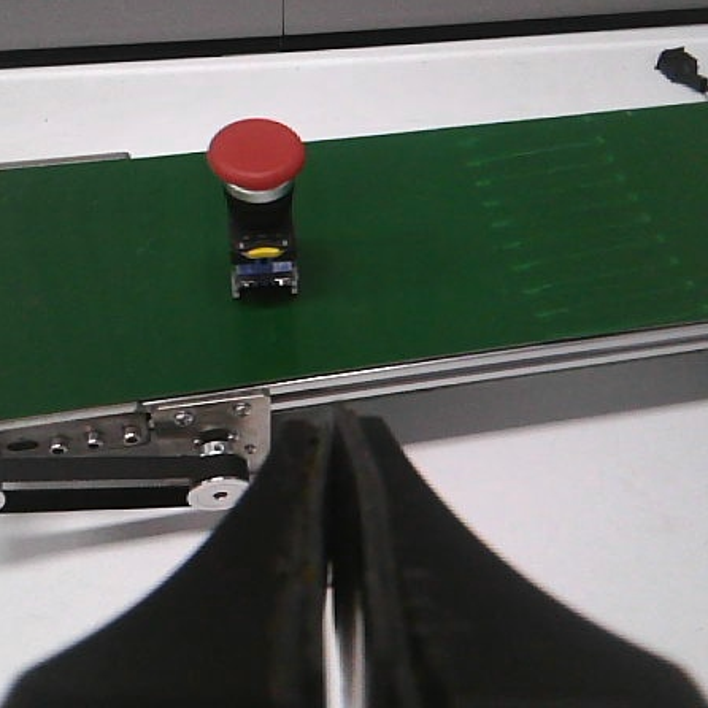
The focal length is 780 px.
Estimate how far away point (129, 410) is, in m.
0.313
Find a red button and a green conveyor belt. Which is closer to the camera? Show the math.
Red button: pixel (254, 153), depth ≈ 30.1 cm
Green conveyor belt: pixel (502, 235), depth ≈ 38.2 cm
Depths: 30.1 < 38.2
Closer: red button
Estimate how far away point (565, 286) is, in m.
0.361
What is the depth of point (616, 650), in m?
0.062
